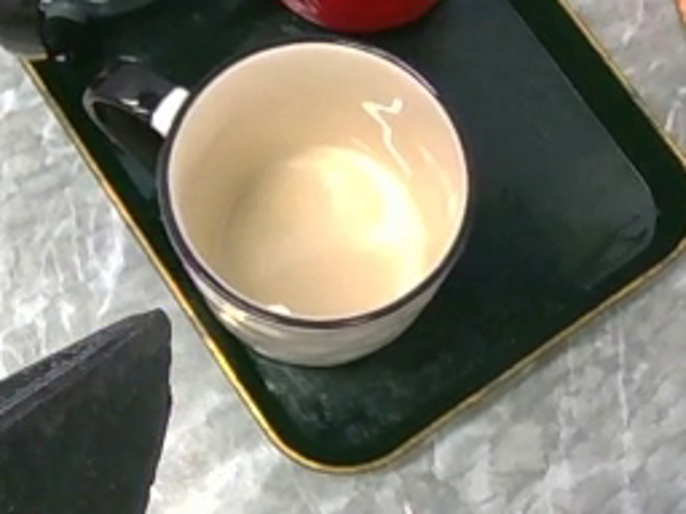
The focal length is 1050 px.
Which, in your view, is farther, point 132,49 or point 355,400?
point 132,49

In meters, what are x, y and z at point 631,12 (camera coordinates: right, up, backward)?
(0.120, 0.102, -0.423)

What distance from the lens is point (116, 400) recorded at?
0.136 metres

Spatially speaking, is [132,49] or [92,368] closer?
[92,368]

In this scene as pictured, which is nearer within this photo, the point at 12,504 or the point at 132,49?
the point at 12,504

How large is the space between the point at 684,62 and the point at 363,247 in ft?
0.525

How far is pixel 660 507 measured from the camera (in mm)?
370

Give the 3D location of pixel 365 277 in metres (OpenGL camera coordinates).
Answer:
(0.009, -0.007, -0.369)

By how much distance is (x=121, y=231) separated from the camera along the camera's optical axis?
1.284 ft

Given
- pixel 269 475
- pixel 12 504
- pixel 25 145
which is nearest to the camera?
pixel 12 504

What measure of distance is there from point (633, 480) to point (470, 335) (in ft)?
0.260

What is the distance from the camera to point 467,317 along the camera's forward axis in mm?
384

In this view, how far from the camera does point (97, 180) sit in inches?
15.58

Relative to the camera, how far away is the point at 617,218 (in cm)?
39.5

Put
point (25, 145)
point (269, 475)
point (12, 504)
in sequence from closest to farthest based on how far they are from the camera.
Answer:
point (12, 504), point (269, 475), point (25, 145)

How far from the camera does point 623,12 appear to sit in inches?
16.63

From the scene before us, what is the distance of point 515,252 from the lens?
39.0cm

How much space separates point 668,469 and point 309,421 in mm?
131

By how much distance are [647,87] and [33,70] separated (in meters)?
0.231

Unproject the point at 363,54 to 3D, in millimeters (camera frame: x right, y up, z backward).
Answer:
(7, 60, -314)

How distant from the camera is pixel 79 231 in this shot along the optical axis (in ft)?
1.282

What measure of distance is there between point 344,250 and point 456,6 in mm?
116

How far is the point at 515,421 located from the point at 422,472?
0.038 meters
